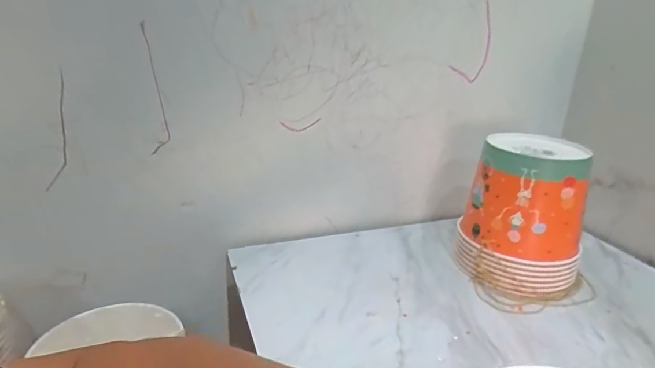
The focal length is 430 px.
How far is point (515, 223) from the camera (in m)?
0.51
